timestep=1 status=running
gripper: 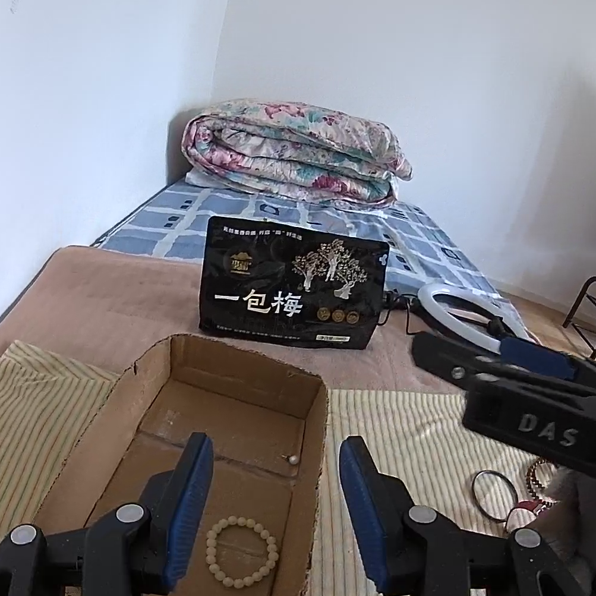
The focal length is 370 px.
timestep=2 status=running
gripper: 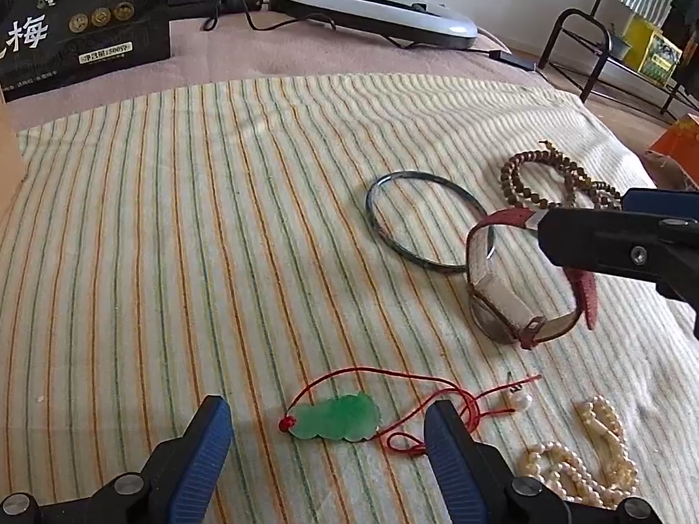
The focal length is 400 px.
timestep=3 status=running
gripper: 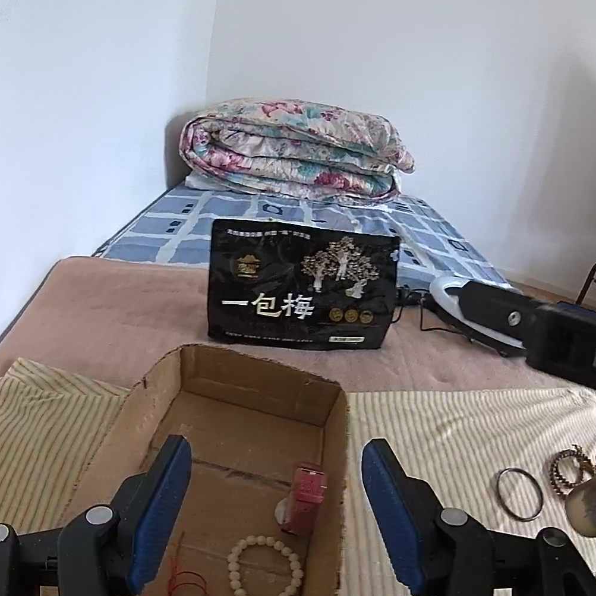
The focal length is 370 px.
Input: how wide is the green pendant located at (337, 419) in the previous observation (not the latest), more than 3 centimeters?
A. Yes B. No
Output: B.
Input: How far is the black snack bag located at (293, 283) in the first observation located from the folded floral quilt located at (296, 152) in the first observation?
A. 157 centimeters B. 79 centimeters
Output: B.
